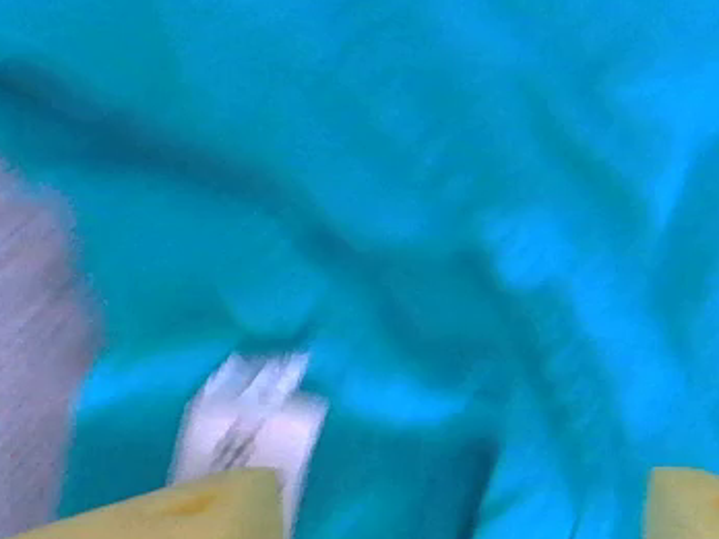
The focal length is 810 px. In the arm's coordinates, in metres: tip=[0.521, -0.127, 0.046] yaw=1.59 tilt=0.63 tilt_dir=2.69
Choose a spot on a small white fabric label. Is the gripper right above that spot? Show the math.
Small white fabric label: pixel (251, 416)
Spot straight below the gripper: (425, 484)
Error right in the picture ≈ -0.022 m
Error up in the picture ≈ 0.010 m
Picture right, in the arm's axes = (cos(yaw), sin(yaw)) = (cos(1.59), sin(1.59)) = (-0.019, 1.000)
Picture up, in the arm's axes = (-sin(yaw), cos(yaw)) = (-1.000, -0.019)
Move = error right × picture right + error up × picture up = -0.022 × (-0.019, 1.000) + 0.010 × (-1.000, -0.019) = (-0.010, -0.022) m
Target = tip + move = (0.521, -0.127) + (-0.010, -0.022) = (0.511, -0.149) m
Length of the move = √((-0.010)² + (-0.022)²) = 0.024 m
Lined up (within 0.02 m)? 0.024 ≥ 0.02, so no
